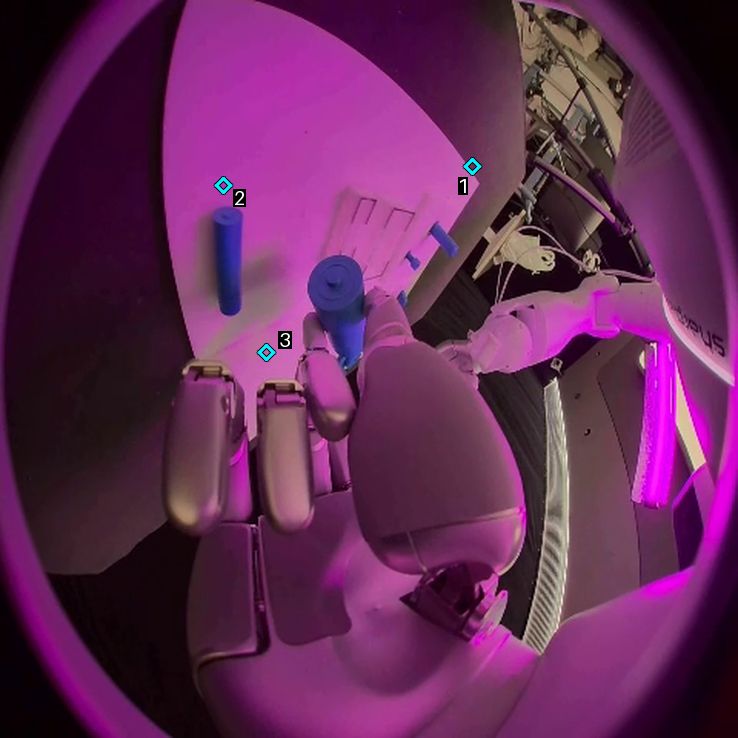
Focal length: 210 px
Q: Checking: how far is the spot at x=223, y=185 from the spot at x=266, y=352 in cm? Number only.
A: 13.9
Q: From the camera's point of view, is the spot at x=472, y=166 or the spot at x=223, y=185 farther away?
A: spot at x=472, y=166
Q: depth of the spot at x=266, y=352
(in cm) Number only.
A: 19.0
